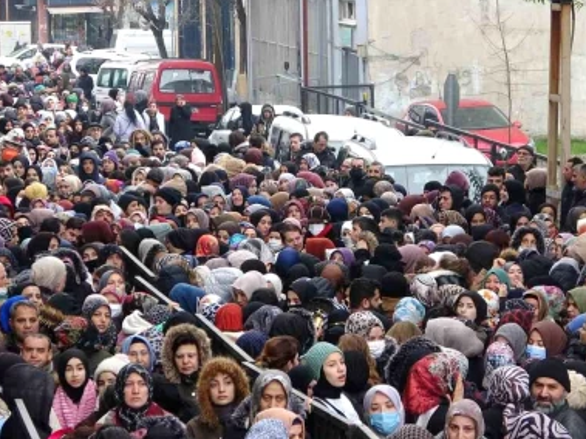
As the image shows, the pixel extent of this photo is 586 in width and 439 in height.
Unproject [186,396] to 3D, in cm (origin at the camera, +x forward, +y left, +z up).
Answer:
(967, 54, -90)

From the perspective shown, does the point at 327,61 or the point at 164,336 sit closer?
the point at 164,336

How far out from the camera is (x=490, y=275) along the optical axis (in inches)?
508

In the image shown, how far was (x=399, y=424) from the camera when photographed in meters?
9.18

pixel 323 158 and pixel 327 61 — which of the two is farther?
pixel 327 61

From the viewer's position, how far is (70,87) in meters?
43.8

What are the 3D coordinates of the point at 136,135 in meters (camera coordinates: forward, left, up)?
(25.28, 2.09, 1.13)

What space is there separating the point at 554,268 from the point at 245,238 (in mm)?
2962

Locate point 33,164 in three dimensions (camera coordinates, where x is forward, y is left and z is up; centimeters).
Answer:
(2134, 293, 62)

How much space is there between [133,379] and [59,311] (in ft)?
8.61

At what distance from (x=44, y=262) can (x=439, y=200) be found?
582 centimetres

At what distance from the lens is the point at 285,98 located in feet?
146

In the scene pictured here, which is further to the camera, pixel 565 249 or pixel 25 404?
pixel 565 249

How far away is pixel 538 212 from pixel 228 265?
4953 millimetres

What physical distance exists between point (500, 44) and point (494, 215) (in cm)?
2115

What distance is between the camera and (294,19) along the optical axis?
1738 inches

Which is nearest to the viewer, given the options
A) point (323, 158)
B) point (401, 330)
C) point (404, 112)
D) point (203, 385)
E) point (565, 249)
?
point (203, 385)

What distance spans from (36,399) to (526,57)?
29057mm

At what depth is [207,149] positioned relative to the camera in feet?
82.1

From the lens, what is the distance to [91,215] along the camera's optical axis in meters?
16.9

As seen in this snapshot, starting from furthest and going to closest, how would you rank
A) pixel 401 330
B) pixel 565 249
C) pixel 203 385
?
pixel 565 249
pixel 401 330
pixel 203 385

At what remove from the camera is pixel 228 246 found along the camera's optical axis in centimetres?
1551

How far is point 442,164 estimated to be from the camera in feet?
70.9
